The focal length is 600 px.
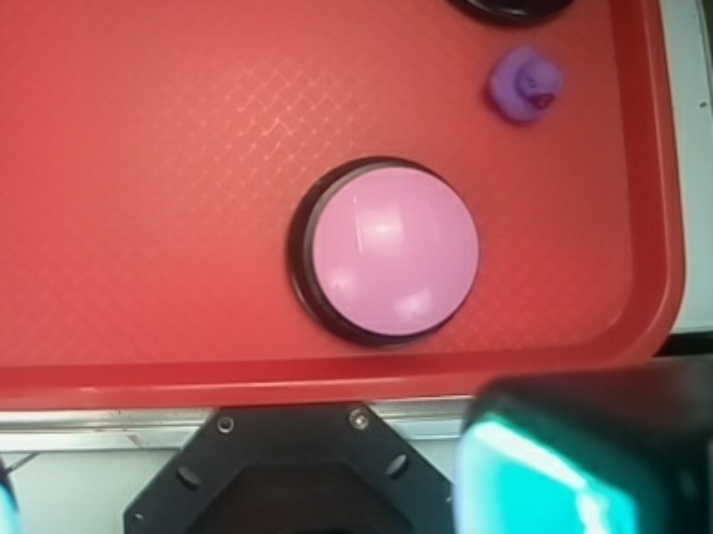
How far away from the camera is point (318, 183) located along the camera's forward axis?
280mm

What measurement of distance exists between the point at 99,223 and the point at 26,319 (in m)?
0.06

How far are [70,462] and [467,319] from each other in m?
0.20

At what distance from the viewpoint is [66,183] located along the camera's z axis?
0.871 feet

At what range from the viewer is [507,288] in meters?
0.30

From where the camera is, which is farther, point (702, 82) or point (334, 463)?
point (702, 82)

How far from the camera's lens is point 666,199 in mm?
311

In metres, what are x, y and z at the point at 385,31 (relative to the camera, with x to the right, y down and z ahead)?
(0.015, -0.115, 0.298)

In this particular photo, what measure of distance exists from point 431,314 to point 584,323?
0.09m

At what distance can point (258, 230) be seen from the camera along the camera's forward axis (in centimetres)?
28.3

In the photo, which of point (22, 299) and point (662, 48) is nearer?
point (22, 299)

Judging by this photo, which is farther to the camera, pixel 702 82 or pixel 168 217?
pixel 702 82

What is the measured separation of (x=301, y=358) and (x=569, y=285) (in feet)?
0.45

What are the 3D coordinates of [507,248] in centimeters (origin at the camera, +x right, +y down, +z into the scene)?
(7.3, -0.9, 30.6)

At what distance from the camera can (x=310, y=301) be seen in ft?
0.90

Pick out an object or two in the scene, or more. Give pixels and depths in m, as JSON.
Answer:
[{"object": "pink button", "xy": [391, 250], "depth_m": 0.258}]

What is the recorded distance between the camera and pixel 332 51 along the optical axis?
0.958 ft

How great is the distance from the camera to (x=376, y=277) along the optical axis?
25.7 cm
